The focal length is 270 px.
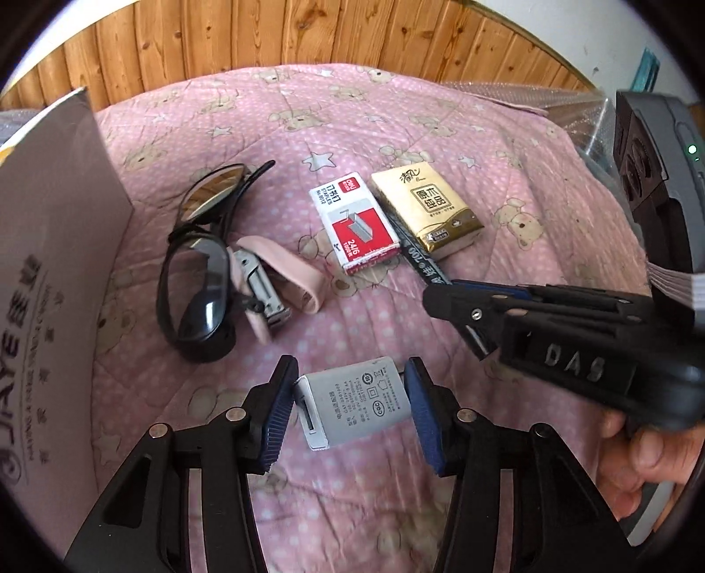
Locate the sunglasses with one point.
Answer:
[198,264]

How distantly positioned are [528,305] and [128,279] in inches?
8.79

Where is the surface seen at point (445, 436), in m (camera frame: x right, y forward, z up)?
(0.030, 0.071, -0.044)

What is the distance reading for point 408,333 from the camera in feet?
0.509

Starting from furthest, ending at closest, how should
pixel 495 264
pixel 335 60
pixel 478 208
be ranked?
pixel 335 60, pixel 478 208, pixel 495 264

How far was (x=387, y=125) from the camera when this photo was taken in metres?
0.274

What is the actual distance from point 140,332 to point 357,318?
13.3 centimetres

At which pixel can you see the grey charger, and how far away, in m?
(357, 403), 0.100 m

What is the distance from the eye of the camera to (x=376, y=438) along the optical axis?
124 millimetres

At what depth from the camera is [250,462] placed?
0.065 meters

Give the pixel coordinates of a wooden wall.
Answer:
[308,35]

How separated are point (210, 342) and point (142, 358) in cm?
5.5

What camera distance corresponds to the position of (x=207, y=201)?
14.9 cm

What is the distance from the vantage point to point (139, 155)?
20.1cm

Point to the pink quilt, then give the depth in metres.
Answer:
[396,132], 0.270 metres

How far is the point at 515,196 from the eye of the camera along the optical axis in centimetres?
24.1

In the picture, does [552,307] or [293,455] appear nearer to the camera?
[552,307]

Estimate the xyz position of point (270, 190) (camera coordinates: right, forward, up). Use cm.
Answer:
(-6.0, 19.4, 7.9)

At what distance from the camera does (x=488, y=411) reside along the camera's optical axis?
5.40 inches

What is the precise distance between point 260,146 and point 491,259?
8.98 inches

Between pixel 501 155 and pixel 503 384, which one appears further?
pixel 501 155

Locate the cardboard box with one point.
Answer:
(48, 264)
